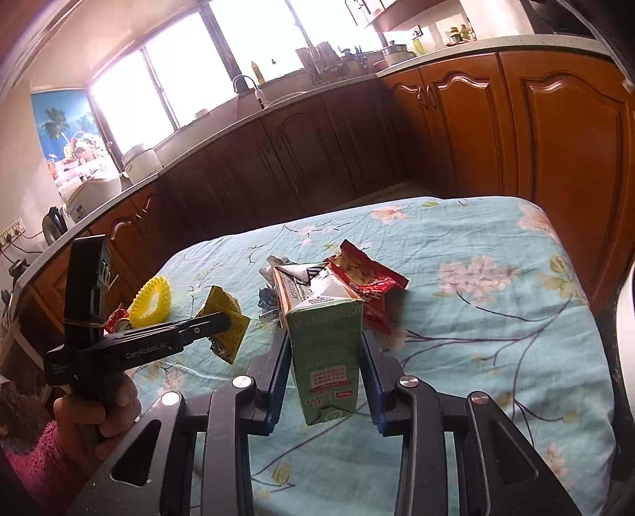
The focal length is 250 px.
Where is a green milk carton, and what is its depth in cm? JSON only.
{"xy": [320, 310], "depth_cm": 10.0}
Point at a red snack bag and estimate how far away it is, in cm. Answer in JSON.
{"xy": [364, 274], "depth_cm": 21.8}
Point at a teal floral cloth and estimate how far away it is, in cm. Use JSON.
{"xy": [492, 314], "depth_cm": 16.5}
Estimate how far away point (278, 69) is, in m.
1.338
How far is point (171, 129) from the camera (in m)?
1.521
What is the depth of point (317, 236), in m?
0.371
